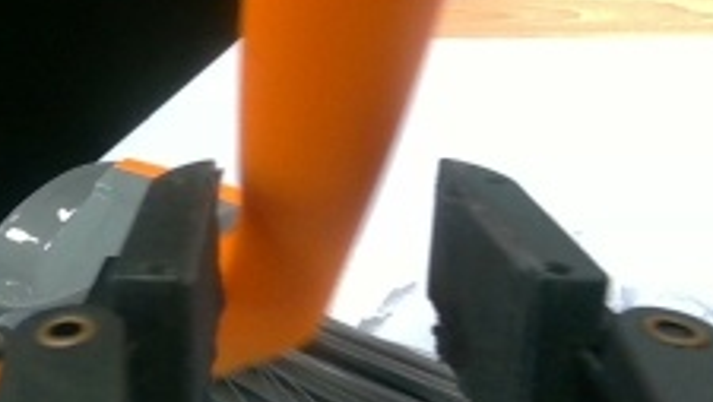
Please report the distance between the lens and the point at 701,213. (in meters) ~0.283 m
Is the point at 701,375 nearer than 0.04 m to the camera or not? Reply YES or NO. NO
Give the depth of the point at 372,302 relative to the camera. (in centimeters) ~30.6 cm
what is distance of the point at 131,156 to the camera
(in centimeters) ~53.3 cm
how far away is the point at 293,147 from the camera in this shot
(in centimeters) ~9.2 cm
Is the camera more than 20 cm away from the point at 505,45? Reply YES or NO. YES
